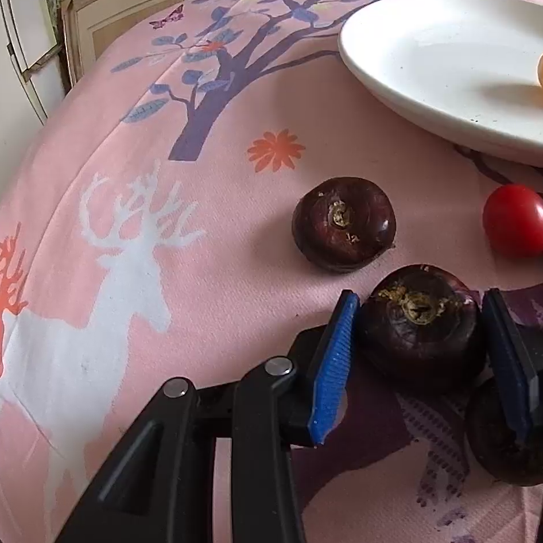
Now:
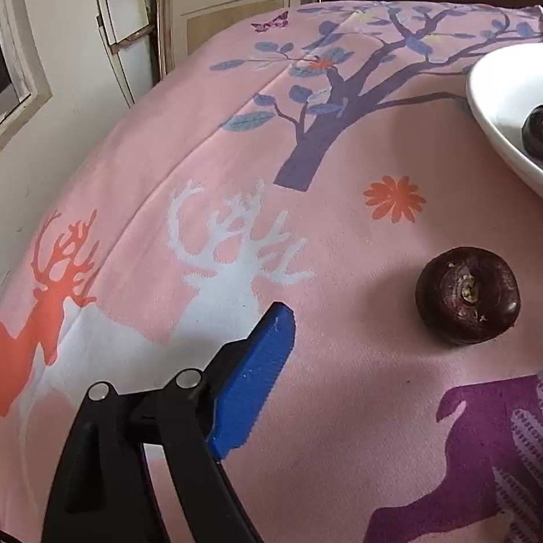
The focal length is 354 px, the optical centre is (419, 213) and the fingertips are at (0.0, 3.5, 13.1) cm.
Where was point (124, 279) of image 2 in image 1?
[48, 277]
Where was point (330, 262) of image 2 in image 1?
[218, 217]
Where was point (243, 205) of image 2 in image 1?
[142, 184]
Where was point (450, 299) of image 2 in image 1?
[322, 226]
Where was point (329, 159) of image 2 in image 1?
[217, 128]
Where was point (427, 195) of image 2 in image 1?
[306, 142]
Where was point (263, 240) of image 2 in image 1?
[161, 211]
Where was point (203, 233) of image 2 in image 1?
[110, 217]
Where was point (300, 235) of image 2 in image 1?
[192, 200]
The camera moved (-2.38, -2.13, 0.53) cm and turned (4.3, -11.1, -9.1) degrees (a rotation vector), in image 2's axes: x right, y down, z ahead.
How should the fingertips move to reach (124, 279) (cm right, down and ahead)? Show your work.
Match in image 1: (48, 277)
Lens distortion: too large to triangulate
Depth ≈ 13.7 cm
Right of the camera ≈ -15.7 cm
Down from the camera ≈ 3.5 cm
From the fingertips = (right, down, depth) − fingertips = (-15.7, 3.5, 13.7) − (0.0, 3.5, 13.1) = (-15.7, 0.0, 0.6) cm
Between the fingers? no
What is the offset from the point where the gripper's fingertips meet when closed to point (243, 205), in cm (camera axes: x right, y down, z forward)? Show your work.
Match in image 1: (142, 184)
Lens distortion: too large to triangulate
Depth ≈ 18.1 cm
Right of the camera ≈ -9.9 cm
Down from the camera ≈ -0.5 cm
From the fingertips = (right, down, depth) − fingertips = (-9.9, -0.5, 18.1) − (0.0, 3.5, 13.1) = (-9.9, -4.0, 5.0) cm
Between the fingers? no
